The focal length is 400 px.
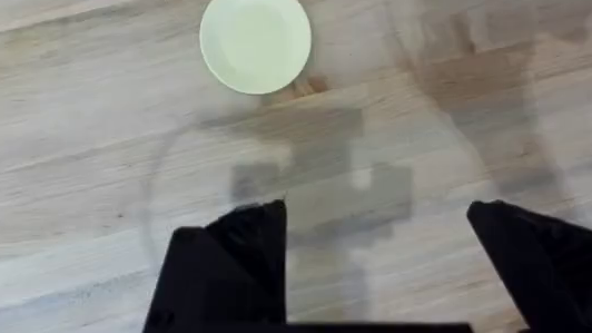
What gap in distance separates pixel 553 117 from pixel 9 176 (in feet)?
1.939

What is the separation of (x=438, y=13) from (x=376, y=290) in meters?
0.308

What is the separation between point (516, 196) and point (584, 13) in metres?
0.210

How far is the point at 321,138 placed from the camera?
0.440 metres

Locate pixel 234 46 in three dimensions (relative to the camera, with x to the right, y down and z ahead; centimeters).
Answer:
(-6.5, -12.5, 42.7)

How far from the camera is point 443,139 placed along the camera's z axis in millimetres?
450

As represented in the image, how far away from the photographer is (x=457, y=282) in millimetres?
459

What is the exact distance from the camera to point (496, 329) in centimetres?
46.5

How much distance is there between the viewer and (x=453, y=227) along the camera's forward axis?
455 millimetres

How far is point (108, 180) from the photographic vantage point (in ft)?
1.399

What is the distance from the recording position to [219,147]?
1.421ft

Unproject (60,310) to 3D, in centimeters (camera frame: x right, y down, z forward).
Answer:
(-25.6, 15.6, 42.9)

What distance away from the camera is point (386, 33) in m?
0.440

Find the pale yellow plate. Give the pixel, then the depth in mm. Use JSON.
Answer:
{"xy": [256, 36], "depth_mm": 427}

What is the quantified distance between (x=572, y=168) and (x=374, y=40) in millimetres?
265
